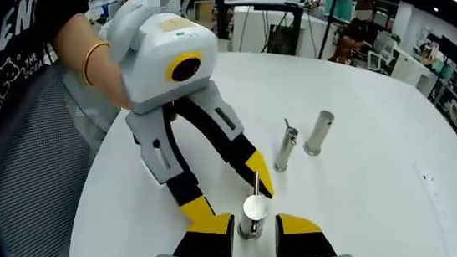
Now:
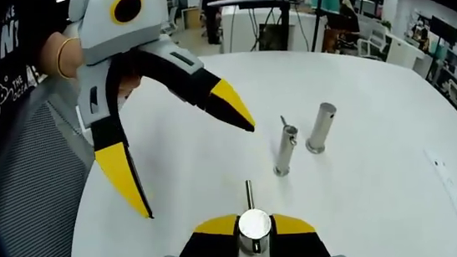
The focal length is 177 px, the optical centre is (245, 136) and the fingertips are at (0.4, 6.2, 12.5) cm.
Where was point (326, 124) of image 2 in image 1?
[324, 130]
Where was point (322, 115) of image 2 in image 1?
[320, 122]
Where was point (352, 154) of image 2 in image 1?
[346, 160]
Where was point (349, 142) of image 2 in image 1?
[344, 149]
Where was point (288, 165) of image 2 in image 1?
[286, 163]
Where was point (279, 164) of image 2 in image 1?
[278, 161]
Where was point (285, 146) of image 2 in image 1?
[286, 146]
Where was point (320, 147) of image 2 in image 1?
[316, 150]
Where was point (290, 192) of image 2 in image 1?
[286, 187]
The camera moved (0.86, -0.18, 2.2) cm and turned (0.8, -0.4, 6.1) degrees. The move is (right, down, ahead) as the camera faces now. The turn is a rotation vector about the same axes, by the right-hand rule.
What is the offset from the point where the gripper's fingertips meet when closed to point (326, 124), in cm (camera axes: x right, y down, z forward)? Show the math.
In image 1: (324, 130)
Lens distortion: small
With the camera's turn undone = (324, 130) rotated by (-0.8, 0.4, -6.1) degrees = (324, 124)
Parallax in x = 324 − 326 = -2 px, too small to triangulate
Depth by eye ≈ 18.5 cm
Right of the camera ≈ 9.1 cm
Down from the camera ≈ -1.4 cm
Offset = (right, down, depth) − fingertips = (9.1, -1.4, 18.5) − (0.4, 6.2, 12.5) = (8.7, -7.6, 6.0) cm
Is that point where the fingertips would close? no
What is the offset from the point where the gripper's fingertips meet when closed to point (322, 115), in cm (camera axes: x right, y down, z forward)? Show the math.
In image 1: (320, 122)
Lens distortion: small
With the camera's turn undone = (320, 122) rotated by (-0.8, 0.4, -6.1) degrees = (320, 116)
Parallax in x = 320 − 322 = -2 px, too small to triangulate
Depth by eye ≈ 18.2 cm
Right of the camera ≈ 8.4 cm
Down from the camera ≈ -2.2 cm
Offset = (right, down, depth) − fingertips = (8.4, -2.2, 18.2) − (0.4, 6.2, 12.5) = (8.0, -8.4, 5.7) cm
Is that point where the fingertips would close? no
